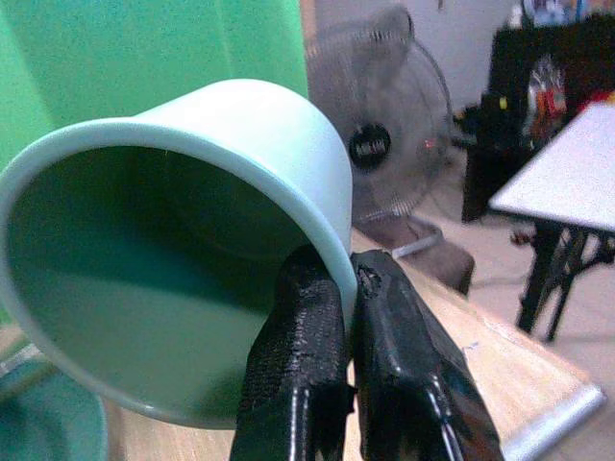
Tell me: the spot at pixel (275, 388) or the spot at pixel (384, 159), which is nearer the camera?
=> From the camera's viewpoint, the closer of the spot at pixel (275, 388) and the spot at pixel (384, 159) is the spot at pixel (275, 388).
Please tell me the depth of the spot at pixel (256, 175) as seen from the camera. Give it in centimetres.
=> From the lens, the spot at pixel (256, 175) is about 6.5 cm away.
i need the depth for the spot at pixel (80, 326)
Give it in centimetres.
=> The z-distance from the camera to the spot at pixel (80, 326) is 9.1 cm.
